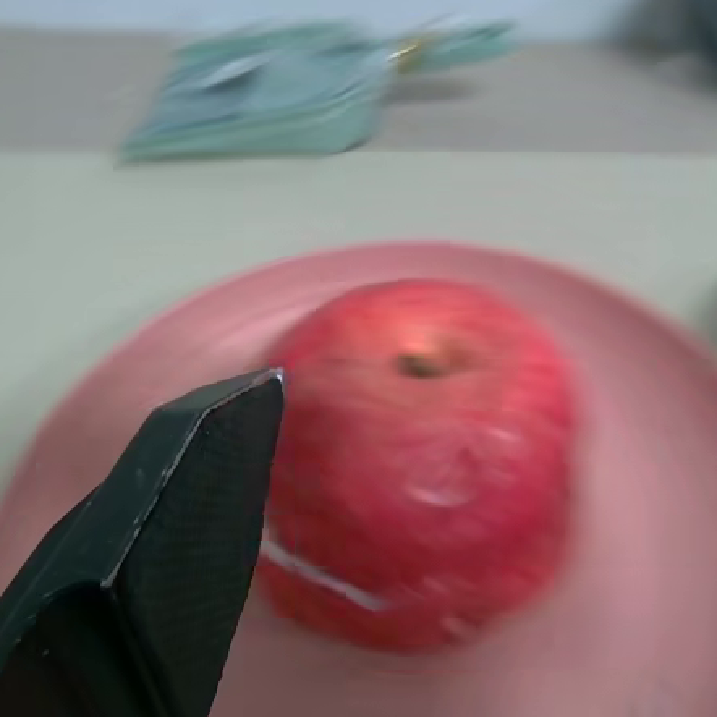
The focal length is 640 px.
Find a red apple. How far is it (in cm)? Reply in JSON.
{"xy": [416, 455], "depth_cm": 11.3}
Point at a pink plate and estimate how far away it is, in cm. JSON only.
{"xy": [112, 398], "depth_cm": 18.0}
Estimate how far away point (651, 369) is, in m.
0.204
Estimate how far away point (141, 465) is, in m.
0.067
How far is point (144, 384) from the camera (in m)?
0.187
